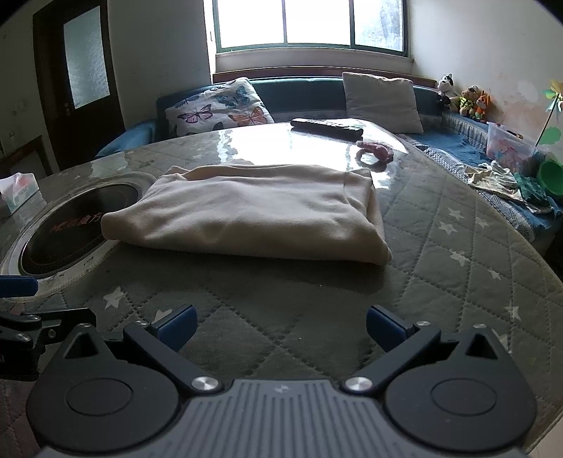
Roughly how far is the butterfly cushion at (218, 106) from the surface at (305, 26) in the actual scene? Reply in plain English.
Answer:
In the real scene, the butterfly cushion at (218, 106) and the surface at (305, 26) are separated by 5.1 ft, point to point.
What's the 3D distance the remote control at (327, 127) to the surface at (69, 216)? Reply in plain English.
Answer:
Going straight from the remote control at (327, 127) to the surface at (69, 216) covers 1.7 ft.
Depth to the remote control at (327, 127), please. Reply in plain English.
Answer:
From the look of it, the remote control at (327, 127) is 1.7 ft from the camera.
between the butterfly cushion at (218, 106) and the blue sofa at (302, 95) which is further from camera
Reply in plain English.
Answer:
Ranking the butterfly cushion at (218, 106) and the blue sofa at (302, 95) by depth, the farther comes out as the blue sofa.
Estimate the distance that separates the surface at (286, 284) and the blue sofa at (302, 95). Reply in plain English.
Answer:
Taking depth into account, the surface at (286, 284) and the blue sofa at (302, 95) are 6.1 ft apart.
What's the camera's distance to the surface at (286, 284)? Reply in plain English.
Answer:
The estimated depth of the surface at (286, 284) from the camera is 0.7 ft.
